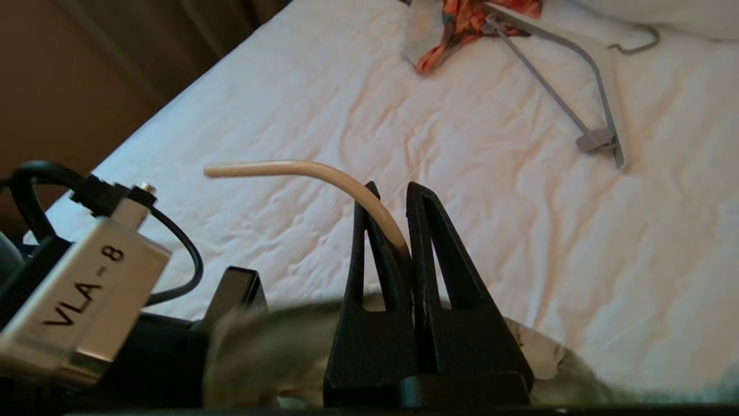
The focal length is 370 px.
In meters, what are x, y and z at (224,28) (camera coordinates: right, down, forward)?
(-0.608, -0.761, 1.529)

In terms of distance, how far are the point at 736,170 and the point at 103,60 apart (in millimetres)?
1719

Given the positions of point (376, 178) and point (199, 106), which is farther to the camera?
point (199, 106)

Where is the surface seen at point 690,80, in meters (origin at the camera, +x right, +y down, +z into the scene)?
(0.519, -0.212, 0.591)

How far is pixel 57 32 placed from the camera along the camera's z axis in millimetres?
1169

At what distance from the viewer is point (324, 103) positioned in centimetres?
74.1

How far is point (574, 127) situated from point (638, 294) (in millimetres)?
276

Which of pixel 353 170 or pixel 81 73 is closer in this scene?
pixel 353 170

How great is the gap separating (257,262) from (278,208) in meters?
0.10

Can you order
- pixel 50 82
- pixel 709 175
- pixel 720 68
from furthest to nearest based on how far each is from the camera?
pixel 50 82, pixel 720 68, pixel 709 175

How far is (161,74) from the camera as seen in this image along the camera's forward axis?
1455mm

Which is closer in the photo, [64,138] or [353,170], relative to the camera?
[353,170]

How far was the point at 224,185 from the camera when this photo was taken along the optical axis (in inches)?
28.17

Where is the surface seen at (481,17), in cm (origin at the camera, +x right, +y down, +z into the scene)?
(22.0, -38.2, 72.6)

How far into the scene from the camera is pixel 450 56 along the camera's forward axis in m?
0.73

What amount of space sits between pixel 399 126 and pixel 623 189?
36.7 centimetres

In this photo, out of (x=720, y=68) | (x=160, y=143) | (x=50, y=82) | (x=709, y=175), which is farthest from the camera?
(x=50, y=82)

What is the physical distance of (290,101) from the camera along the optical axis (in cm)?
76.2

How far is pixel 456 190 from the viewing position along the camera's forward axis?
59.6 centimetres

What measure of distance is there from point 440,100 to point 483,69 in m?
0.11

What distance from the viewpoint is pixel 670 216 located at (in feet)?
1.65

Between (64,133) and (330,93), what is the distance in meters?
1.16

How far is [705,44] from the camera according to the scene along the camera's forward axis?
2.019 feet
